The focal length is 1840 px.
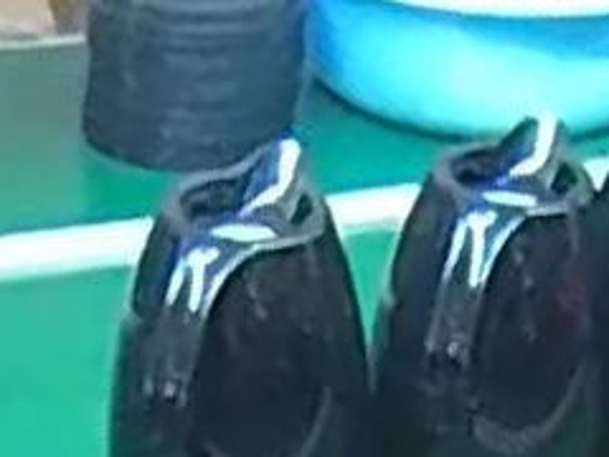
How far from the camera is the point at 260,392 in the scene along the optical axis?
86.0 centimetres

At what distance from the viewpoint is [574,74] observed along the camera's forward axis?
1.396 meters

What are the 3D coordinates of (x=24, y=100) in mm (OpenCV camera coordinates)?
(-222, -101, 1456)

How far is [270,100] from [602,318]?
530 millimetres

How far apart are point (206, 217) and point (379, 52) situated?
55.5cm

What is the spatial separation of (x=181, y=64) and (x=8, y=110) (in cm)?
17.5

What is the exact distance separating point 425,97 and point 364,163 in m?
0.072

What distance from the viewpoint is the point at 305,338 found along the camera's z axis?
0.860 meters

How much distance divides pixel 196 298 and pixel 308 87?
24.12 inches

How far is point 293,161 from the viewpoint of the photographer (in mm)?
881

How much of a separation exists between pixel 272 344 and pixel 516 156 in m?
0.165

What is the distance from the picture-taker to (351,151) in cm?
142.6

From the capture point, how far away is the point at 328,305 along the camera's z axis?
85.9 cm

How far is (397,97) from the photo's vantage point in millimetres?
1403

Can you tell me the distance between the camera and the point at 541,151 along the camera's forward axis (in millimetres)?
920

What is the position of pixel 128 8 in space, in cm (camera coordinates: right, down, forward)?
(-12.7, -15.8, 132.2)

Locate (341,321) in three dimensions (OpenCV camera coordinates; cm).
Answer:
(1.7, 4.4, 86.5)

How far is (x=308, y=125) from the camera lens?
1.411 metres
